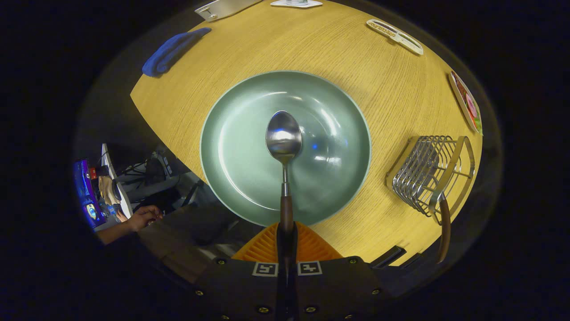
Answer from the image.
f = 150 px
**Question:** Do you have the table in sight? Format: JSON
**Answer:** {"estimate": true}

**Question:** Tell me the distance from the camera to the spoon at x=284, y=138. Use centimeters. Format: JSON
**Answer:** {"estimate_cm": 15.7}

